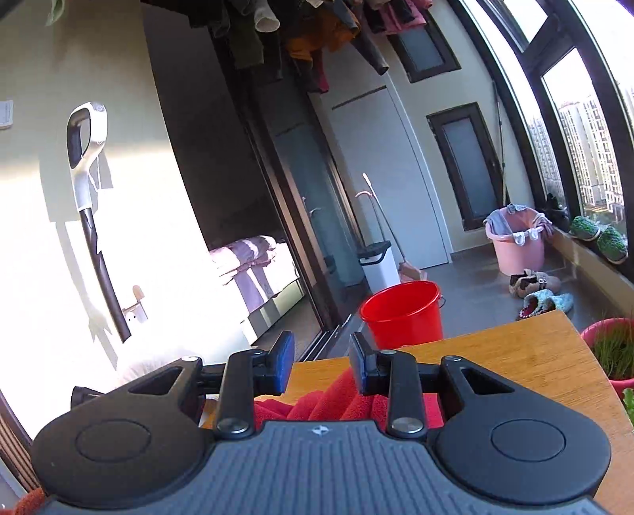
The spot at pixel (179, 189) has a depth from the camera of 2.9 ft.
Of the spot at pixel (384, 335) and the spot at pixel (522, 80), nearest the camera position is the spot at pixel (384, 335).
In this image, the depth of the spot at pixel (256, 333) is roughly 6.9 ft.
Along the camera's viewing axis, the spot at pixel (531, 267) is 5.0 ft out.
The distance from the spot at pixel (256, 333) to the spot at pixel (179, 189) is 4.7 ft.
